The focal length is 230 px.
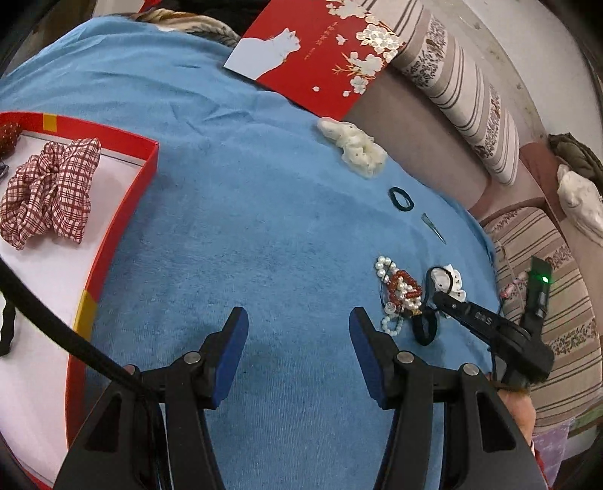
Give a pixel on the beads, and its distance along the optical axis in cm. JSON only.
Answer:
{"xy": [399, 290], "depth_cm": 25.2}

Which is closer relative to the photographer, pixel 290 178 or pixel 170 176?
pixel 170 176

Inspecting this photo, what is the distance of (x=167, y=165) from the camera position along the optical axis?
0.165 meters

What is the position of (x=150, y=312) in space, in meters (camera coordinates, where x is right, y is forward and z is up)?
(-0.092, 0.118, -0.037)

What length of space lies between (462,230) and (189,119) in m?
0.670

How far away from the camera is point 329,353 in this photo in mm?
173

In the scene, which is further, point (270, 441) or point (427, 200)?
point (427, 200)

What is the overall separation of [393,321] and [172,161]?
27.1cm

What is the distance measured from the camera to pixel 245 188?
19.8cm

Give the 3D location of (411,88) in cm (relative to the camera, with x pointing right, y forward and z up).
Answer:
(25.7, 38.8, 37.7)

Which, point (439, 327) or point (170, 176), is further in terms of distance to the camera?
point (439, 327)

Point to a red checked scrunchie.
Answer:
[49,188]

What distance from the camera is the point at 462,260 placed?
1.404 feet

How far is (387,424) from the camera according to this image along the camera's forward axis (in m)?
0.163

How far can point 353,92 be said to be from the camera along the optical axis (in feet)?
1.104

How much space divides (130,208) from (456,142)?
69.3 cm

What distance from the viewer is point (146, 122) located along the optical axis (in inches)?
6.60

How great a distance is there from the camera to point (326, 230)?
0.231 meters

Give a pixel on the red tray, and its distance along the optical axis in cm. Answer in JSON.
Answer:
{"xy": [131, 196], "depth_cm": 11.6}

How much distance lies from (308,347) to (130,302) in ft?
0.427
